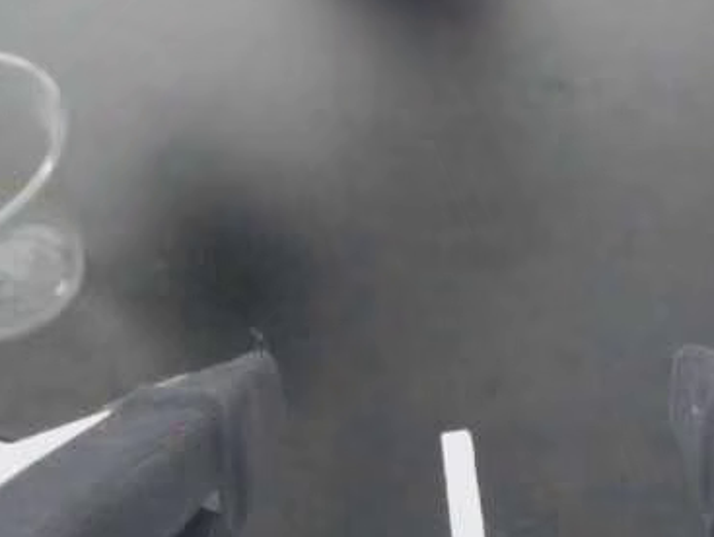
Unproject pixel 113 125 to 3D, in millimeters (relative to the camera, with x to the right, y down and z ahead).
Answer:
(-94, -55, 496)

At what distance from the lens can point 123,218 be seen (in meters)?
0.467

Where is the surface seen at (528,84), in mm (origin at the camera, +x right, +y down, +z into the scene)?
(65, -70, 473)

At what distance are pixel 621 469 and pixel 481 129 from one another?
149mm

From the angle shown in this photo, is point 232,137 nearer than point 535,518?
No

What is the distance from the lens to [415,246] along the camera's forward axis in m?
0.438

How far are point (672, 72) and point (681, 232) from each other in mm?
76

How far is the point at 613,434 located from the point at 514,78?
6.22 inches

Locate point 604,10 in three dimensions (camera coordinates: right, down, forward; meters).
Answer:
(0.098, -0.103, 0.490)

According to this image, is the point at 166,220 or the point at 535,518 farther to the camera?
the point at 166,220

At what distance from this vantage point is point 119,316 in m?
0.441

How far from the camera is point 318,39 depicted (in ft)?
1.660

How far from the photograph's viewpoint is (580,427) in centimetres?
38.5

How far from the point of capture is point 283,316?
1.410 feet

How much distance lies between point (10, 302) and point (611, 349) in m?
0.205

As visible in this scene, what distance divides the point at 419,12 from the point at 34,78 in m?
0.159

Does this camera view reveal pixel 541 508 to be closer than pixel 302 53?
Yes

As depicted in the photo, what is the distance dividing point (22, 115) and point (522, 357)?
7.65 inches

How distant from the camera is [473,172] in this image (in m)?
0.453

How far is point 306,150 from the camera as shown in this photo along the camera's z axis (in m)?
0.472

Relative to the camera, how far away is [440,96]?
477 millimetres
